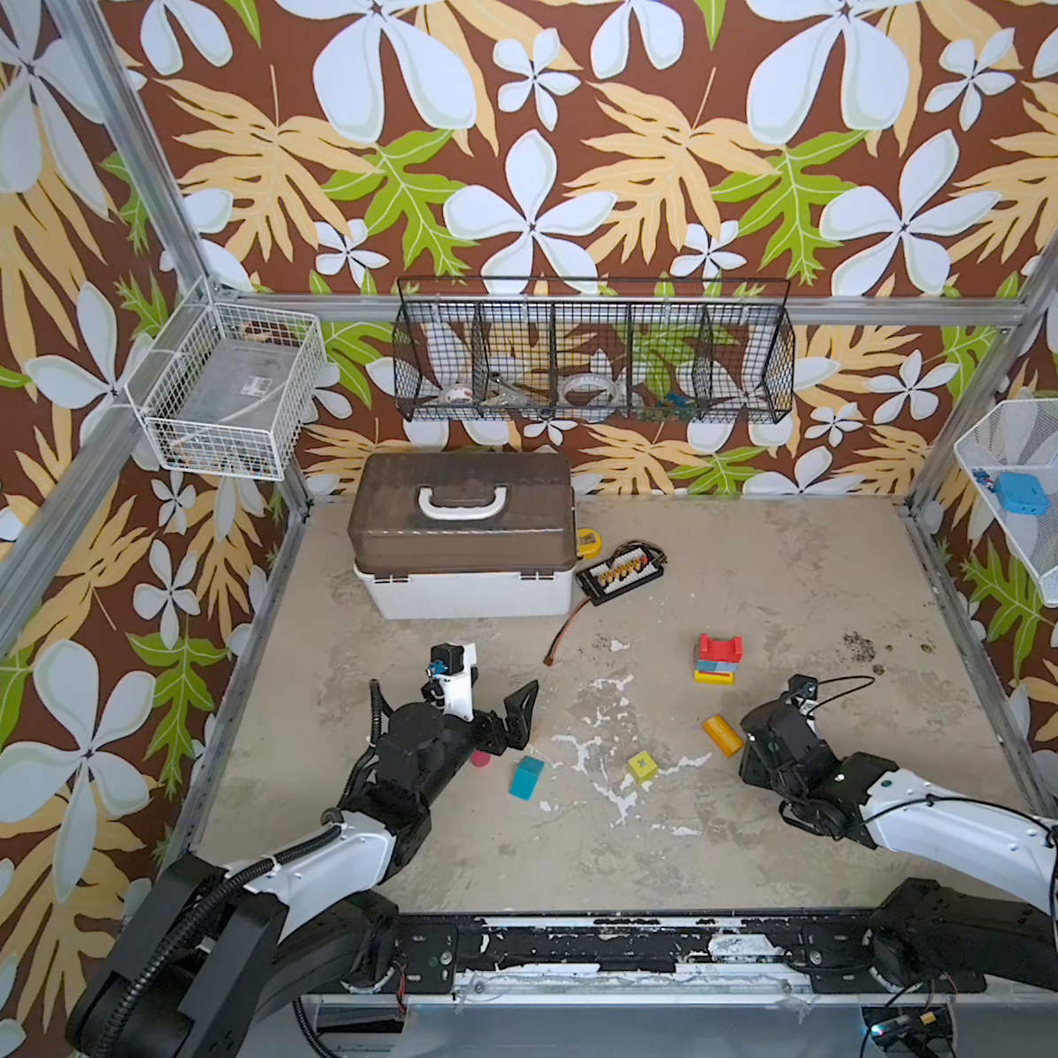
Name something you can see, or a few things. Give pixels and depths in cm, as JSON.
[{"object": "red arch block", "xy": [709, 648], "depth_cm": 95.1}, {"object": "blue object in basket", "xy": [1022, 493], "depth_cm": 87.6}, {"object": "yellow green cube block", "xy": [642, 765], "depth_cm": 87.6}, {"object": "brown lid white toolbox", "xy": [469, 537], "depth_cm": 89.1}, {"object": "teal triangular block", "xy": [524, 778], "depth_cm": 88.1}, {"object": "white wire basket", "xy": [228, 388], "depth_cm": 87.3}]
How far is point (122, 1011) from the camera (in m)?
0.385
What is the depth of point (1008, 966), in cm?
54.8
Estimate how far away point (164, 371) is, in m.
0.807
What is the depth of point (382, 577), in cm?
94.0
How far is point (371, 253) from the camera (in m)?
0.905
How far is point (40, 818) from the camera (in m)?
0.638
